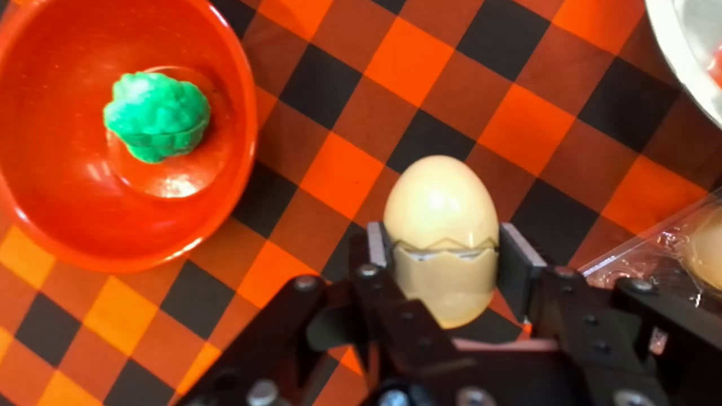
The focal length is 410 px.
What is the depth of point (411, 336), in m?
0.092
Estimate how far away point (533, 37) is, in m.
0.248
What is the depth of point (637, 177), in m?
0.244
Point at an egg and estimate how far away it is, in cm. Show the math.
Location: (440, 203)
Endpoints: (425, 157), (465, 324)
Size in the image = sqrt((465 - 425)^2 + (324 - 157)^2) = 172 px
True size ≈ 6.5 cm
Depth = focal length * true size / size in the image = 410 * 6.5 / 172 = 15.5 cm
